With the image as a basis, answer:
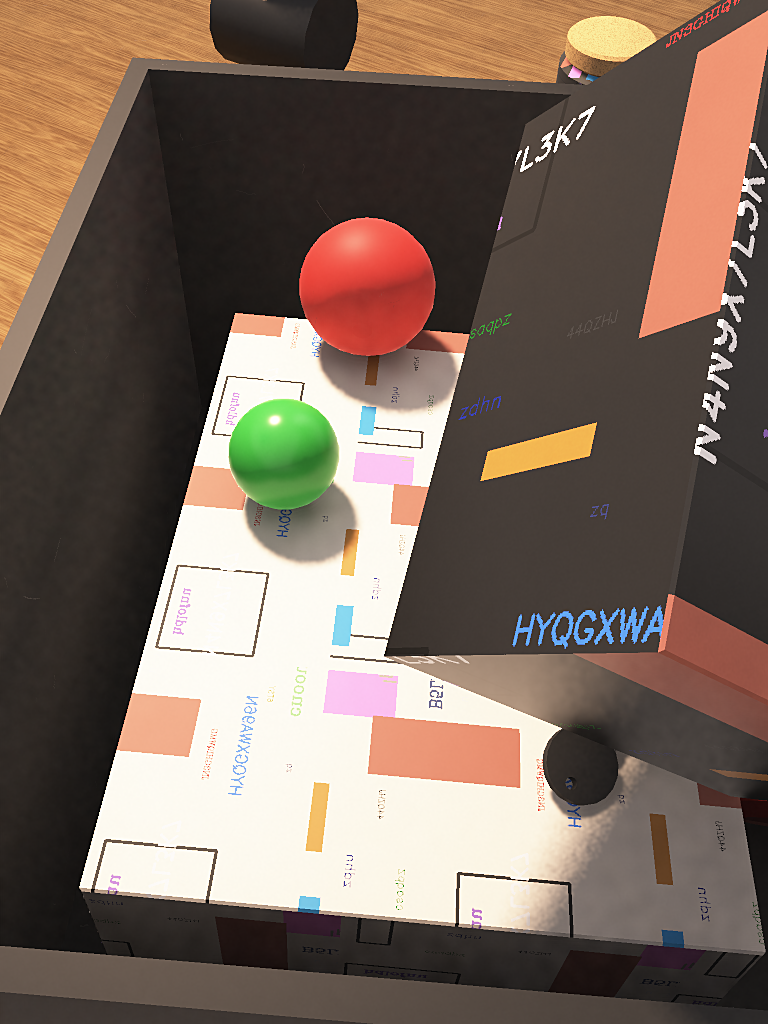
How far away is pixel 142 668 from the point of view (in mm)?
359

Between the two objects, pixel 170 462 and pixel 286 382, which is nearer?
pixel 286 382

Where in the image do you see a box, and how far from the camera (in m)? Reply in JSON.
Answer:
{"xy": [370, 758], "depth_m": 0.341}

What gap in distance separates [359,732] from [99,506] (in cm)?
17.0

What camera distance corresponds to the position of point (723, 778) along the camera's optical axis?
0.310 m

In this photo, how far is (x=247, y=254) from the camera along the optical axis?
550 mm

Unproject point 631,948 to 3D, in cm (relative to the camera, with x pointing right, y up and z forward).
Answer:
(7.4, -13.0, 31.0)

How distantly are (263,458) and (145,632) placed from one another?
0.194 m

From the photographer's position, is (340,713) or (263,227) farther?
(263,227)

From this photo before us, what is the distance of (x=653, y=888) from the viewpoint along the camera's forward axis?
1.042 feet

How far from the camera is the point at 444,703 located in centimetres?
35.7

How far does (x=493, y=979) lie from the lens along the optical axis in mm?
339

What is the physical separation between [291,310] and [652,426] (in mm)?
384

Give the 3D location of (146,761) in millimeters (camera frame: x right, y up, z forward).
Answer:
(-77, -81, 336)

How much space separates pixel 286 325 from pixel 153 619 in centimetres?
17.4

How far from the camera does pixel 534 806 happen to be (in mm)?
333

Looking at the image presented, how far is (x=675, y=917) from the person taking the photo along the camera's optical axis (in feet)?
1.024

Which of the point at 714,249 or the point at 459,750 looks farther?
the point at 459,750
